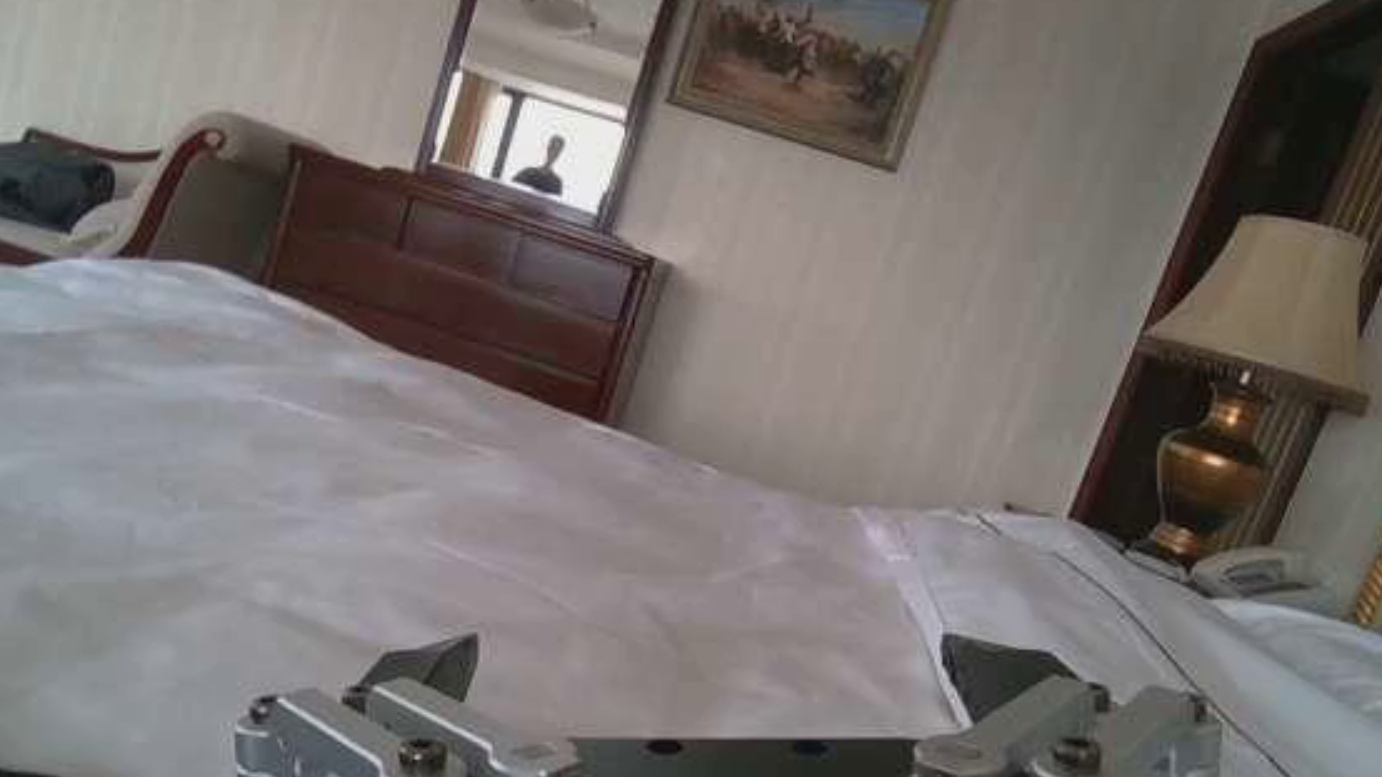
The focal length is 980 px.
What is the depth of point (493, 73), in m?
3.29
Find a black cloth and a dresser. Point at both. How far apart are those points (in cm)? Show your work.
Black cloth: pixel (36, 183), depth ≈ 297.9 cm
Dresser: pixel (463, 283), depth ≈ 294.3 cm
Difference across the image ≈ 136.3 cm
Depth difference = 297.9 - 294.3 = 3.6 cm
Total distance = √(difference across the image² + depth difference²) = √(136.3² + 3.6²) = 136.3 cm
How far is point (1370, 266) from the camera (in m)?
2.07
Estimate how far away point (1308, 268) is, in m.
1.86
